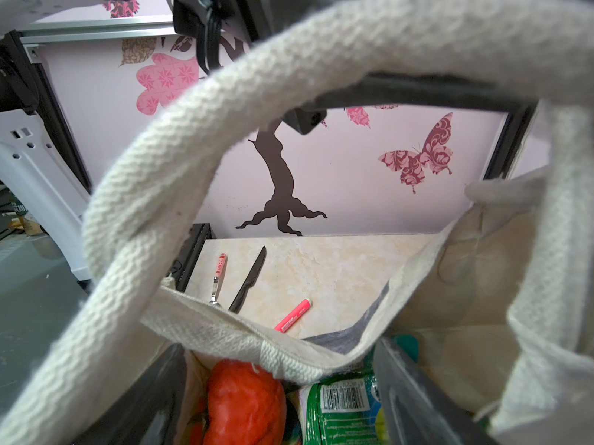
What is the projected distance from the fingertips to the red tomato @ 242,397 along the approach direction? 5.7 cm or so.
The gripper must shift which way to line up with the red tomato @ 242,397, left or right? The answer is left.
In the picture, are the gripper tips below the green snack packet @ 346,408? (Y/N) N.
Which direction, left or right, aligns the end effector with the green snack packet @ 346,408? Hmm, right.
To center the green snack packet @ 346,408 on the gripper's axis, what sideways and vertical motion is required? You'd move 5.4 cm to the right and 12.9 cm down.
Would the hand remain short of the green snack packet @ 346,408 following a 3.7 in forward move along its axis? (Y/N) N.
